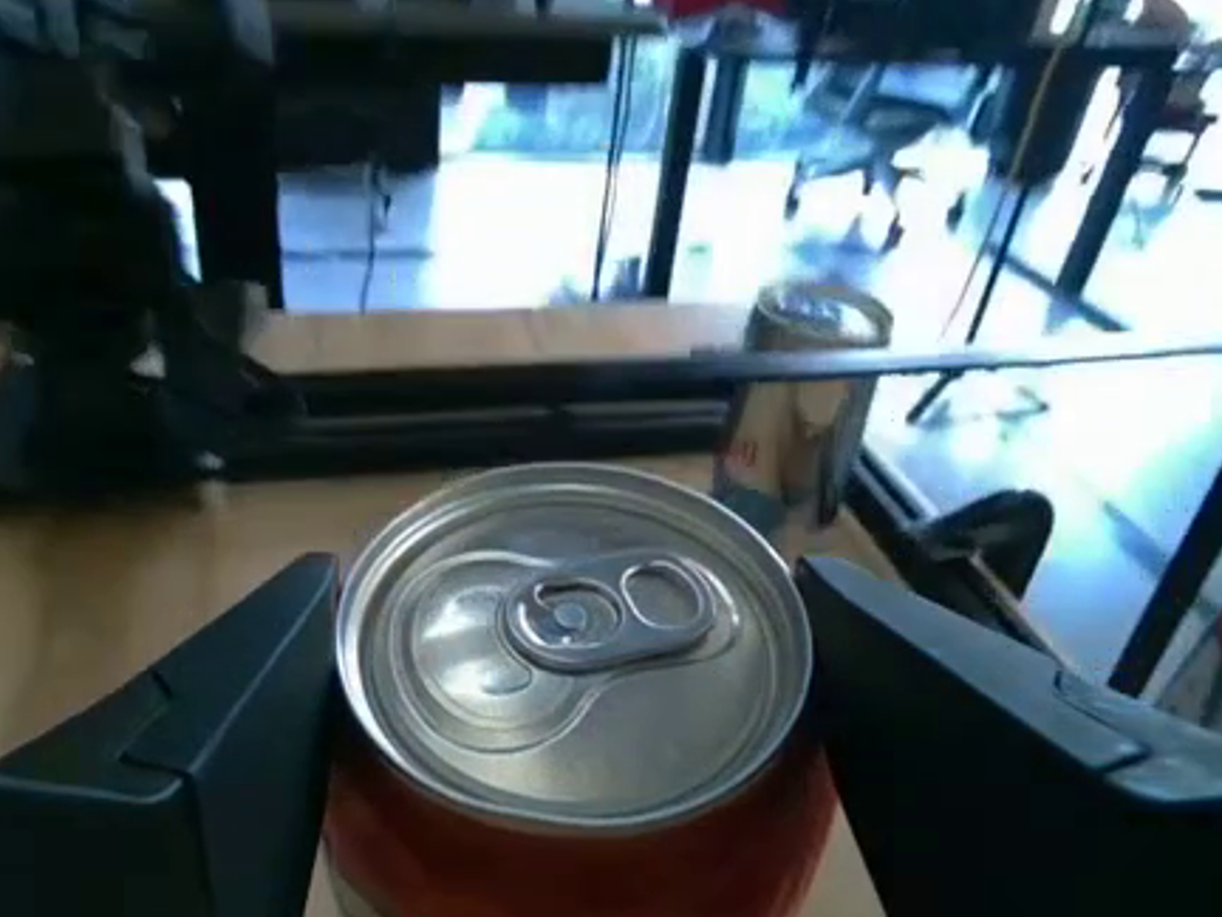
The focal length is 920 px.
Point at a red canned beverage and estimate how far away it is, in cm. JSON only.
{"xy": [584, 788], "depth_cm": 8.7}
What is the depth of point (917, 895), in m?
0.08
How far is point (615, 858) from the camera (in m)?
0.08
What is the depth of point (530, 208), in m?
3.31
